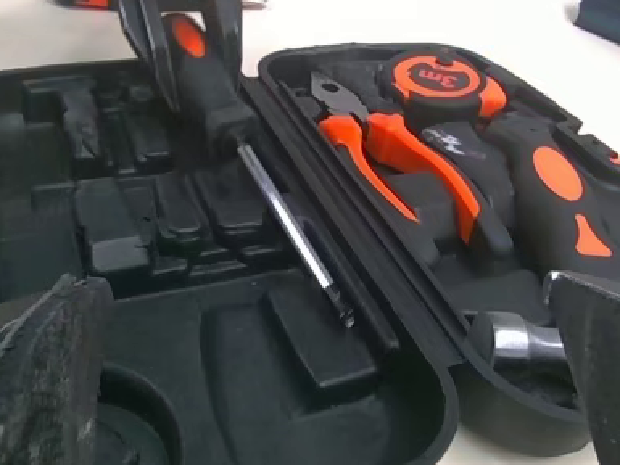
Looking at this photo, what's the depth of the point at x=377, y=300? around 209 mm
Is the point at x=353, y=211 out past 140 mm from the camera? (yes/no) yes
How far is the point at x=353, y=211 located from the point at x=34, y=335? around 182 mm
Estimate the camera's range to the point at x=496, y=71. around 349 mm
